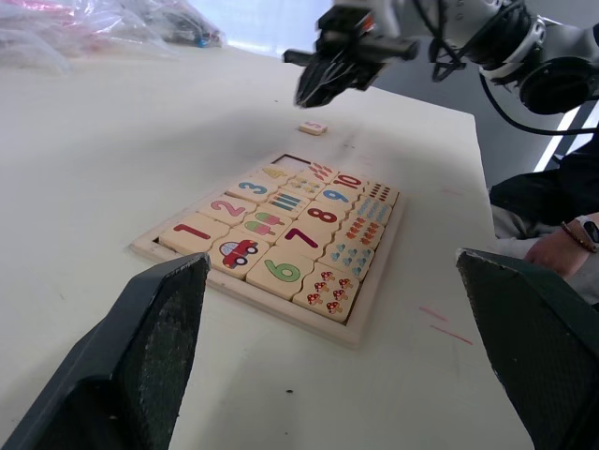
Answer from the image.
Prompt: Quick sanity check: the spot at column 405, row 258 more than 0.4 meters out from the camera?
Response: No

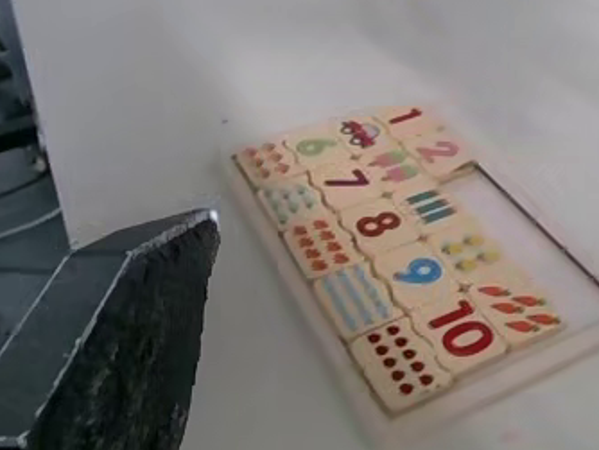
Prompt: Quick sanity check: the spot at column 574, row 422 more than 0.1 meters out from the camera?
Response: Yes

